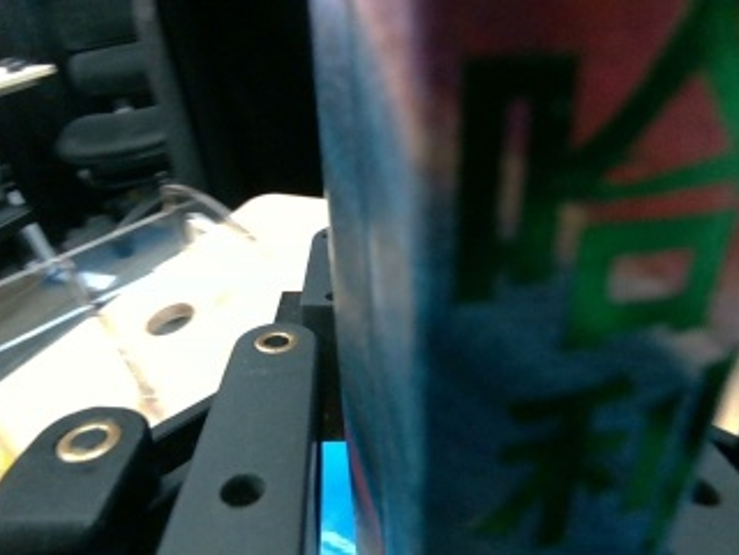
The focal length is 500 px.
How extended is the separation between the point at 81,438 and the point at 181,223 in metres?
0.294

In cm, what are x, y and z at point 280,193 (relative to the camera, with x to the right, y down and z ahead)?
(-28.8, -27.3, 162.3)

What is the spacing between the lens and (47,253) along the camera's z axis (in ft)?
6.169

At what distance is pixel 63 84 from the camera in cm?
193.4

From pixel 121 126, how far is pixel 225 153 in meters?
0.624

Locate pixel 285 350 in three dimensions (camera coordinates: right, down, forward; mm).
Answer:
(-14, 12, 81)

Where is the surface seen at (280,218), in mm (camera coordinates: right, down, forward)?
(-106, -70, 600)

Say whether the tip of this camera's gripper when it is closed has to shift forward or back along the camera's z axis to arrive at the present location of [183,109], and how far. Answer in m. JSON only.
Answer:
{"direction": "forward", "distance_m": 1.246}

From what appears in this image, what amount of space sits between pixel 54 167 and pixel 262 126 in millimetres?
1013

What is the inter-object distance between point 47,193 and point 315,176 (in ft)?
3.768

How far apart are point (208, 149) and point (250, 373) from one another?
57.92 inches

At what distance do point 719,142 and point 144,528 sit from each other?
7.3 centimetres

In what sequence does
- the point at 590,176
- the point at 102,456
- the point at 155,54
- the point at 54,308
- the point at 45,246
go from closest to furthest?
the point at 590,176
the point at 102,456
the point at 54,308
the point at 155,54
the point at 45,246

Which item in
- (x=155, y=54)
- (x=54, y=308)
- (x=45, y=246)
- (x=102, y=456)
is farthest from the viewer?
(x=45, y=246)

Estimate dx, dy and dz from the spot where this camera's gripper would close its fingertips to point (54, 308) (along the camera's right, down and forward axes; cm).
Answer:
(-21.3, 1.8, 20.9)

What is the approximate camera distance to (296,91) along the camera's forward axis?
1398 millimetres

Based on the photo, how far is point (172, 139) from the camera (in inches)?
56.62

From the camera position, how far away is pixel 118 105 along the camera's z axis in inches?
81.74

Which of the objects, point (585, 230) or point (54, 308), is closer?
point (585, 230)

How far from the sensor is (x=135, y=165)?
5.778 feet

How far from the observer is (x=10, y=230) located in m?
1.381

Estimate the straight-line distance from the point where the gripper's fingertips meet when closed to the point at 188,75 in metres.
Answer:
1.404

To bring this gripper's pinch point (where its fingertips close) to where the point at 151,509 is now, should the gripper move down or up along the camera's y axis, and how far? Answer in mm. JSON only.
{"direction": "down", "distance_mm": 28}

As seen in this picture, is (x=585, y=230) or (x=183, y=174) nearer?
(x=585, y=230)

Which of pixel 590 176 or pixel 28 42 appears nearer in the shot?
pixel 590 176

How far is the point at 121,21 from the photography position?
193.6cm

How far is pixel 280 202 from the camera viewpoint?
63.6 cm
